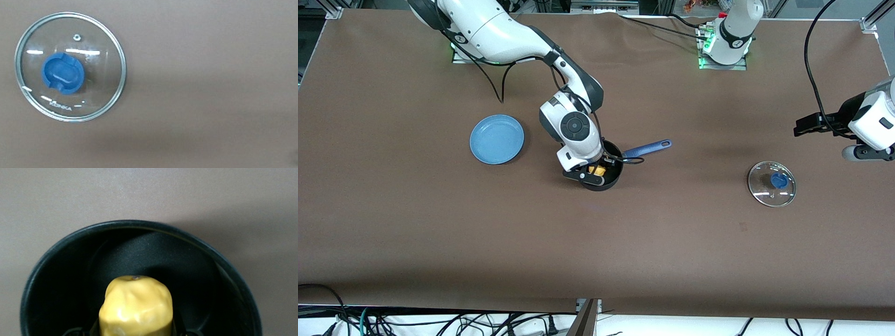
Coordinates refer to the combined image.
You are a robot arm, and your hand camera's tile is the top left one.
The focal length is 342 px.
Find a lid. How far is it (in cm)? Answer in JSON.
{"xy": [68, 78], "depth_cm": 48.3}
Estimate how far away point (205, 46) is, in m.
0.53
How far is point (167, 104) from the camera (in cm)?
55.2
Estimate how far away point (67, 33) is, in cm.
51.7
